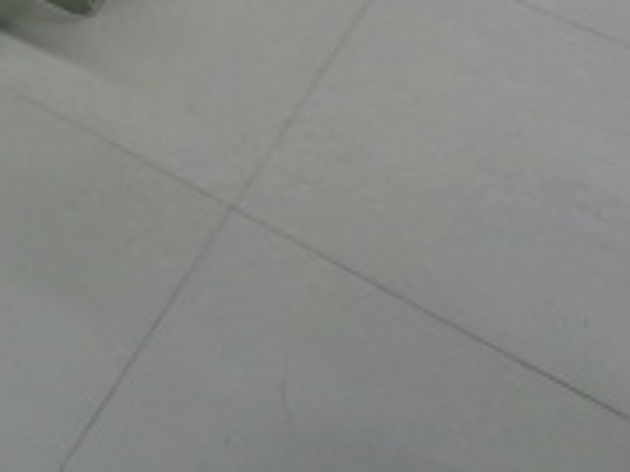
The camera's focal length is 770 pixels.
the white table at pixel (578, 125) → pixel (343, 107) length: 6 cm
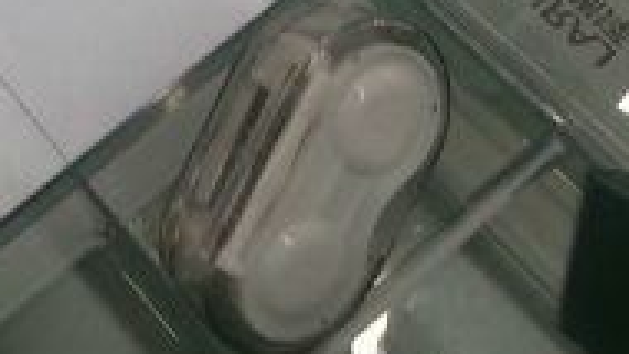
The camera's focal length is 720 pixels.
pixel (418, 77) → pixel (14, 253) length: 9 cm
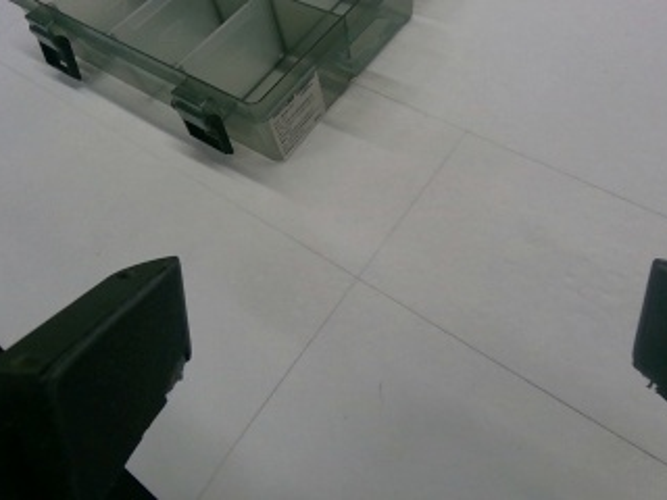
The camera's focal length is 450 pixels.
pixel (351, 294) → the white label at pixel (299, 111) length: 9 cm
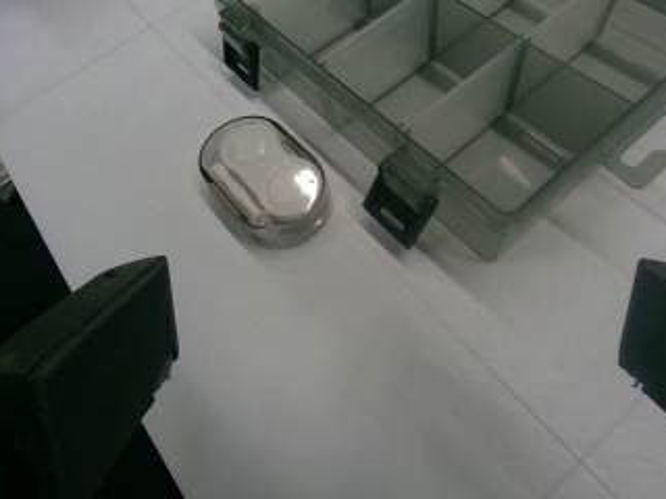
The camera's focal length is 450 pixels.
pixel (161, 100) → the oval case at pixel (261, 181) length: 10 cm
